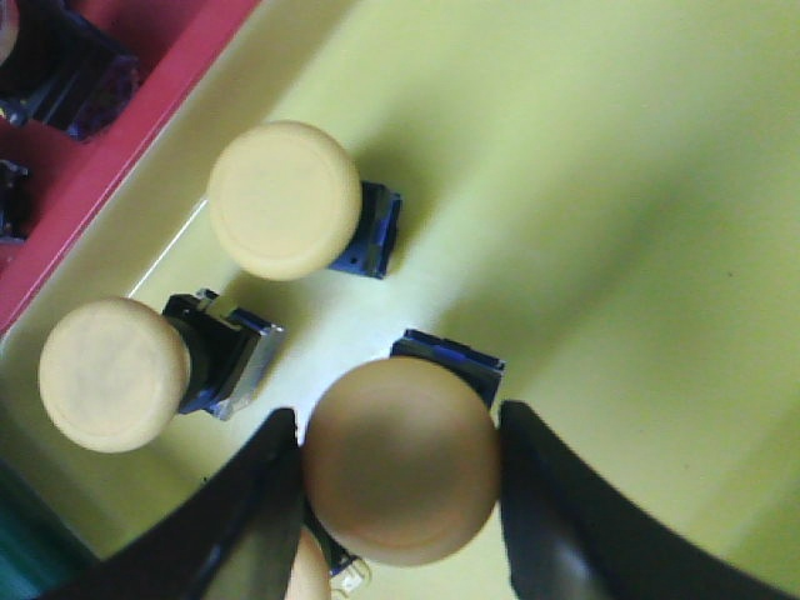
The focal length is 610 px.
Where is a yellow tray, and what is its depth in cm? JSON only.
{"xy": [590, 156], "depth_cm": 21.6}
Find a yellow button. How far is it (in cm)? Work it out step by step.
Location: (284, 186)
Opposite edges: (229, 145), (339, 254)
Apparent size = sqrt((339 - 229)**2 + (254 - 145)**2) = 155 px
Actual size ~ 3.9 cm
Distance from the camera = focal length * actual size / apparent size = 610 * 3.9 / 155 = 15.3 cm
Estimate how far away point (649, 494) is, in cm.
20.9
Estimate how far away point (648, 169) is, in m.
0.213
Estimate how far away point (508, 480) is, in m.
0.103
